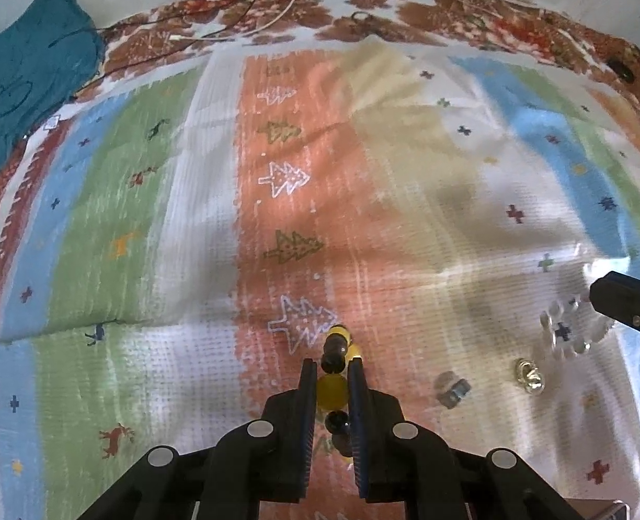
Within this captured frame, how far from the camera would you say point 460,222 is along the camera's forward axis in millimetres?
234

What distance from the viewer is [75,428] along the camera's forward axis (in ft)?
0.513

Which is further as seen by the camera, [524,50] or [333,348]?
[524,50]

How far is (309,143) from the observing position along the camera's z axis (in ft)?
0.937

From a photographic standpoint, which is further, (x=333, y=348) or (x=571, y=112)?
(x=571, y=112)

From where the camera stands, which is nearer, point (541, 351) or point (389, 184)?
point (541, 351)

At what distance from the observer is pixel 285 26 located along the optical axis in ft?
1.499

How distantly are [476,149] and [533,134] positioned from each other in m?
0.116

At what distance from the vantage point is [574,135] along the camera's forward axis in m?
0.314

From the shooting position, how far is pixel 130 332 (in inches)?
7.14

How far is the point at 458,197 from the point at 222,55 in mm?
408

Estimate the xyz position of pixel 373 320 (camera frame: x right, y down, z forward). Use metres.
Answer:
(0.034, 0.038, 0.200)

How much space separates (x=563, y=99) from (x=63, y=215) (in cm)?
72.2

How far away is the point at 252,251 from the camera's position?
231mm

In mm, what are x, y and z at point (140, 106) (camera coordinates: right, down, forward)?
(-244, -215, 353)

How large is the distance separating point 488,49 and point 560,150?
303mm

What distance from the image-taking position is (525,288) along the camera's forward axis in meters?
0.203

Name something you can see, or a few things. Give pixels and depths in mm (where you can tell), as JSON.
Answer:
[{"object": "yellow-and-brown bead bracelet", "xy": [338, 360]}, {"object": "gold ring", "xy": [530, 378]}, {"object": "striped mat", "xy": [127, 240], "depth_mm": 235}, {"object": "clear bracelet", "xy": [568, 331]}]
